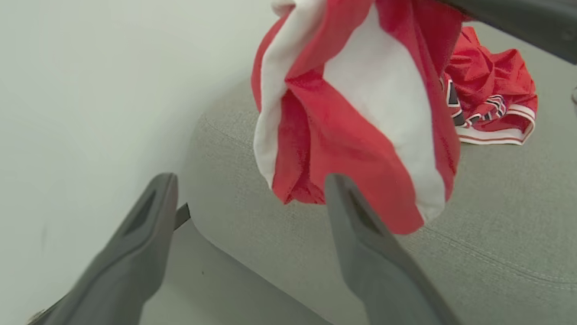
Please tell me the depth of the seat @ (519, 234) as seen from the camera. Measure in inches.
~14.9 in.
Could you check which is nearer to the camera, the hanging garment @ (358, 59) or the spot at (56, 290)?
The hanging garment @ (358, 59).
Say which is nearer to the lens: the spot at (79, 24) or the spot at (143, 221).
The spot at (143, 221).
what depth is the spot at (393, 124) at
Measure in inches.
~6.5 in.
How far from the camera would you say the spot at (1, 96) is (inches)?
~15.6 in.
